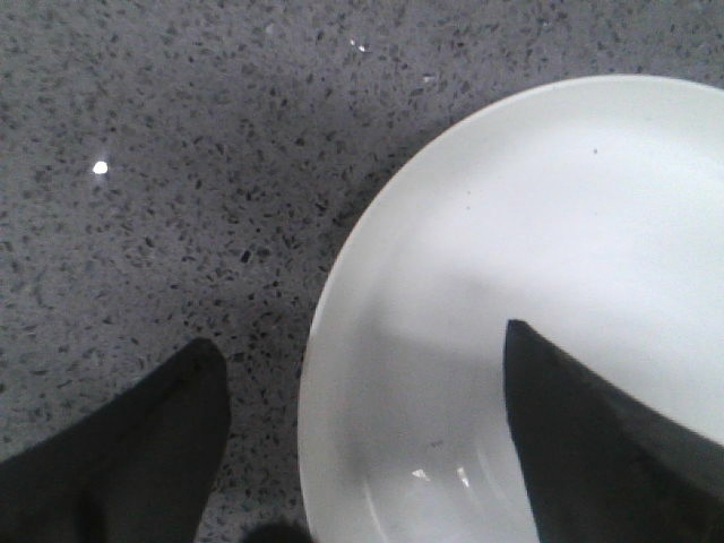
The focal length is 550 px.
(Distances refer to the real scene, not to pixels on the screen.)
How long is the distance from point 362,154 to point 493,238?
0.155 feet

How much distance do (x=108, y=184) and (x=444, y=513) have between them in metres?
0.133

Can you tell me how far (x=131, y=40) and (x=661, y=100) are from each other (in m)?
0.158

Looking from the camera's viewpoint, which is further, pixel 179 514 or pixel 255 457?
pixel 255 457

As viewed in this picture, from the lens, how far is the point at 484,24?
17.8 centimetres

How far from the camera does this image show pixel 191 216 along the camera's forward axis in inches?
6.40

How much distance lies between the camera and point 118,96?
0.165 metres

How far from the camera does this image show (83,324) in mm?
156

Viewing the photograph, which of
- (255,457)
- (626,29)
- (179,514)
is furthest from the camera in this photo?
(626,29)

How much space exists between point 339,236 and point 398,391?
0.048 metres

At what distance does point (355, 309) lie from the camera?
152 millimetres

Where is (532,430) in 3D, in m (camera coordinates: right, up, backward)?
(0.032, -0.035, -0.107)

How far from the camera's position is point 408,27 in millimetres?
176

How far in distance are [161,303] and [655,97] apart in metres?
0.155

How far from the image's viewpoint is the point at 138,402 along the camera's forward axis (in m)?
0.087

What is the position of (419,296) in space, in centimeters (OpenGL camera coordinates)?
(1.6, -1.5, -16.2)

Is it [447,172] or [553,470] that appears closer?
[553,470]

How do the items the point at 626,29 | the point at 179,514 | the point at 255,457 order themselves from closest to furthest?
the point at 179,514 → the point at 255,457 → the point at 626,29

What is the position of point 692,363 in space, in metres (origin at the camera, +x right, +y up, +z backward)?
(0.097, -0.035, -0.165)

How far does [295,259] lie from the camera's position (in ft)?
0.538

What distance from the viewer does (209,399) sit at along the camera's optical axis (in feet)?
0.346

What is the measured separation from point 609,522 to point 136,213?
0.139 meters

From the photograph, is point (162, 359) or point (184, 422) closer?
point (184, 422)
